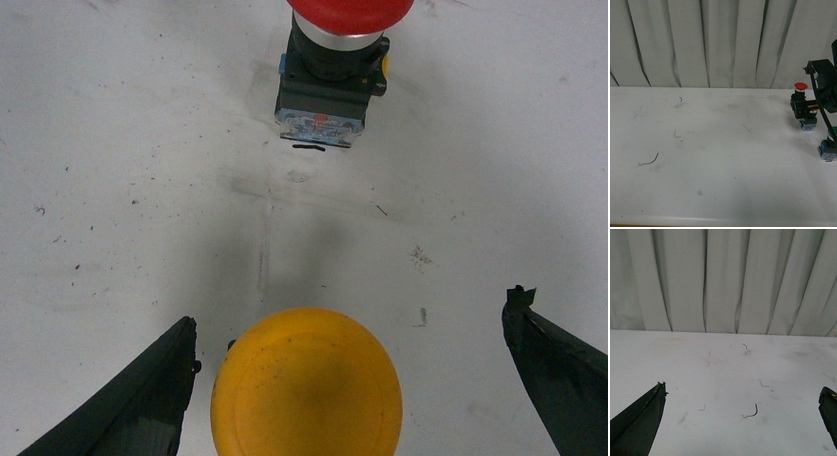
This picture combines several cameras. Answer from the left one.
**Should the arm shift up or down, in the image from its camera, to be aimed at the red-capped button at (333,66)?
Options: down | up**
up

